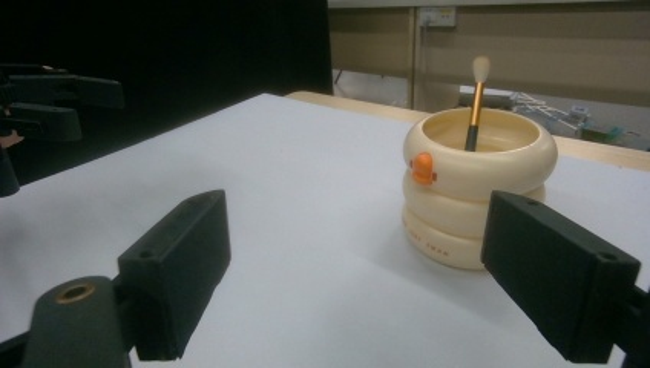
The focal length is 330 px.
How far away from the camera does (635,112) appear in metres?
1.685

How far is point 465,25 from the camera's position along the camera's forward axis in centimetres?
148.3

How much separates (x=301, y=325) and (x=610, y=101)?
1642 millimetres

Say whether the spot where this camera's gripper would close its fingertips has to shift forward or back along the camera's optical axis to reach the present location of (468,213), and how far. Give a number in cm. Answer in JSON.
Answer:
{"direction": "forward", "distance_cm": 11.4}

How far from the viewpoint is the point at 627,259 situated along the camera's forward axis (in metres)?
0.063

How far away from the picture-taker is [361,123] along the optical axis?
514 millimetres

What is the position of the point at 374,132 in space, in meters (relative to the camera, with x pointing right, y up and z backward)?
(0.072, 0.074, -0.482)

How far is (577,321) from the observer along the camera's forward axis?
0.224ft

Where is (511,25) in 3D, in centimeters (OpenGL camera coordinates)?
(78.1, 66.3, -138.3)

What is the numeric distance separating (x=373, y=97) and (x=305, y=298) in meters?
2.411

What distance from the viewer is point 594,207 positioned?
30.5 centimetres

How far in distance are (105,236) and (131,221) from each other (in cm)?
2.8

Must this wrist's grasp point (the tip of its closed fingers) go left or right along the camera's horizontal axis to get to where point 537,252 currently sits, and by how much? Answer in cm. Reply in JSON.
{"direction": "right", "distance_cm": 4.2}

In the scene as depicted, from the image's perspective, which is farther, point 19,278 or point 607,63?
point 607,63

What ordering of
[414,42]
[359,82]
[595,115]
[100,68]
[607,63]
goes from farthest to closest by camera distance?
[359,82], [595,115], [414,42], [607,63], [100,68]

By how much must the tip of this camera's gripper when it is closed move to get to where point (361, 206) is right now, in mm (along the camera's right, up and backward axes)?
(28, -16, -228)

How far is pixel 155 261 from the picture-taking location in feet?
0.203

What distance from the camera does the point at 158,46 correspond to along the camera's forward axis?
1.179 meters

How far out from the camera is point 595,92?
1.334 metres

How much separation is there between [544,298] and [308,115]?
512 mm

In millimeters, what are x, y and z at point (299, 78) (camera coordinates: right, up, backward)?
(-118, 497, -1580)

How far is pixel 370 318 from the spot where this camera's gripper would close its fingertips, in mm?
151

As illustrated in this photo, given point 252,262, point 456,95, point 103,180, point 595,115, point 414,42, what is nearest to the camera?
point 252,262

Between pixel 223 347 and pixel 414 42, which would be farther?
pixel 414 42

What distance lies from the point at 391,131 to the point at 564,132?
5.879ft

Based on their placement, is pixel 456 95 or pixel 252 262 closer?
pixel 252 262

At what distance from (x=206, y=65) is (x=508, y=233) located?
1.441 m
